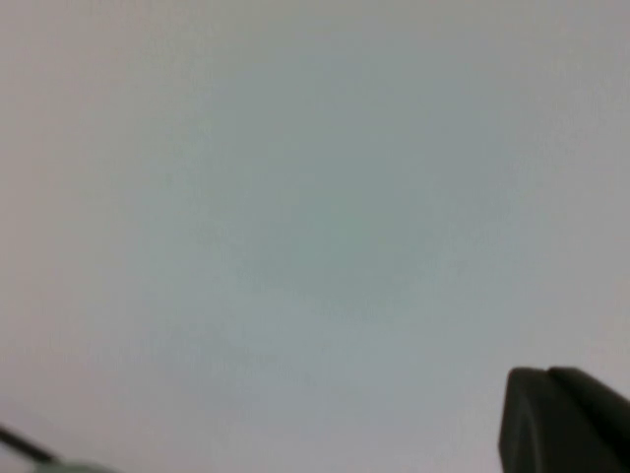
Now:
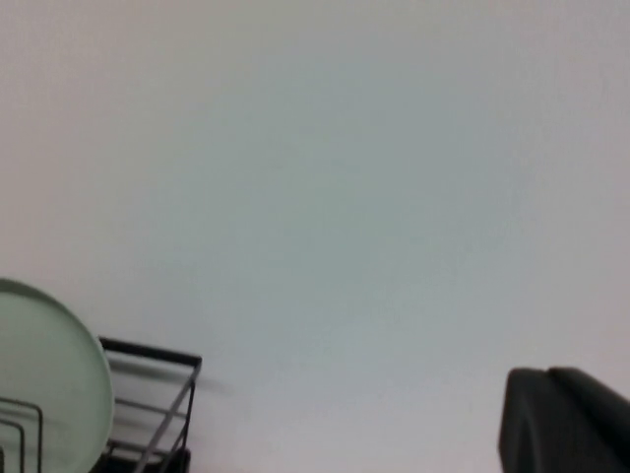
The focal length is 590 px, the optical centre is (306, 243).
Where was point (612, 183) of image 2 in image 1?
out of view
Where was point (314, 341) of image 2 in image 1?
out of view
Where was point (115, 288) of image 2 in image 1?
out of view
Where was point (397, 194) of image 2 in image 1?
out of view
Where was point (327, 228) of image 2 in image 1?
out of view
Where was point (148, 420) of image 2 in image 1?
out of view
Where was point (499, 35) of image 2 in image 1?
hidden
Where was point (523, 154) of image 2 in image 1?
out of view
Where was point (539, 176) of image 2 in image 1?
out of view
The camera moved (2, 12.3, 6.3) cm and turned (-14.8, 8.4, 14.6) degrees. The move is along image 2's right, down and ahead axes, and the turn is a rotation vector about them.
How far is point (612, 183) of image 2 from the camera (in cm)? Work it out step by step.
Match in image 1: out of view, so can't triangulate
Depth ~ 52.4 cm
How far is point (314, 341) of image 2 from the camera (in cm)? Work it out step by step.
Match in image 1: out of view, so can't triangulate
Depth ~ 54.1 cm
